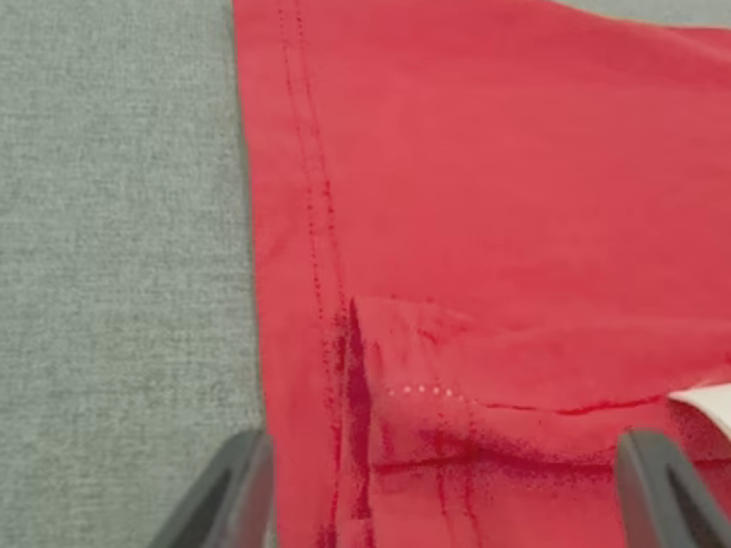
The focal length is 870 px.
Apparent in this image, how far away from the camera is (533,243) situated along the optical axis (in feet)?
0.612

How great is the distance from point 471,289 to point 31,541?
0.299 ft

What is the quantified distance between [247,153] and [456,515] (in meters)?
0.098

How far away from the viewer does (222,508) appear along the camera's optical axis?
0.089m

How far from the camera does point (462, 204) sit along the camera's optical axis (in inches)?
7.57

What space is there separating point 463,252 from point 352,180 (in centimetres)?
3.0

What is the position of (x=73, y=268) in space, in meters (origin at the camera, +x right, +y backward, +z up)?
(-0.056, -0.170, 0.001)

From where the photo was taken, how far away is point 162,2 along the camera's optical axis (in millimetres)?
242

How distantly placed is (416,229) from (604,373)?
0.171 ft

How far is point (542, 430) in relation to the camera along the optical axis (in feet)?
0.454

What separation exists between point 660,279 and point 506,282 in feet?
0.117

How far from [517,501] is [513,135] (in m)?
0.107

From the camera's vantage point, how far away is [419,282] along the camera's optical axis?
172 millimetres

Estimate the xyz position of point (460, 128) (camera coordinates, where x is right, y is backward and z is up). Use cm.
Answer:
(2.3, -21.2, 3.5)

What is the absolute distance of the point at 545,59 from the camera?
0.786 feet

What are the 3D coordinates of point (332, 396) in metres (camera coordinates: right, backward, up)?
(-0.006, -0.149, -0.021)

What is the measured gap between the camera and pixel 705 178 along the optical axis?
0.213 metres

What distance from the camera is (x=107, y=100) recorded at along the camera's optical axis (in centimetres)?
20.8

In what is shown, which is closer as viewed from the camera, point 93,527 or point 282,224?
point 93,527
